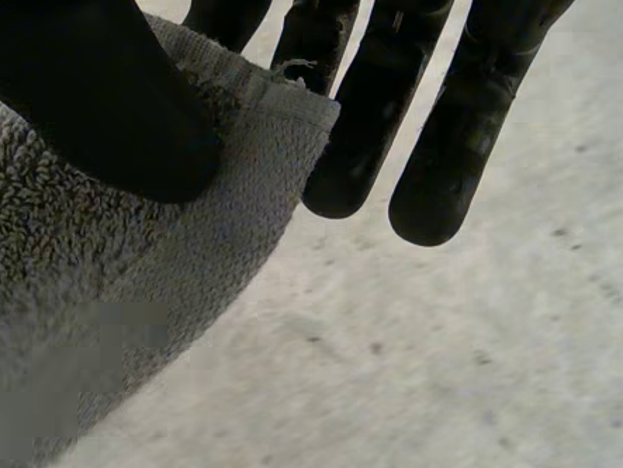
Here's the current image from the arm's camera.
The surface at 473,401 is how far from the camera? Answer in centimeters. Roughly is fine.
About 55 centimeters.
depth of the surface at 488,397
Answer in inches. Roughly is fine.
It's about 22 inches away.
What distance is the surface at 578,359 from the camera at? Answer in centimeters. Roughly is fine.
I'd say 59 centimeters.
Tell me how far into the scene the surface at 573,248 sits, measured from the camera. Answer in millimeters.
The camera is 649 millimeters from the surface at 573,248.
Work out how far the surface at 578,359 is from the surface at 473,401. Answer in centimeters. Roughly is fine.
About 13 centimeters, straight-line.
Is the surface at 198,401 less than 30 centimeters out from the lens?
no
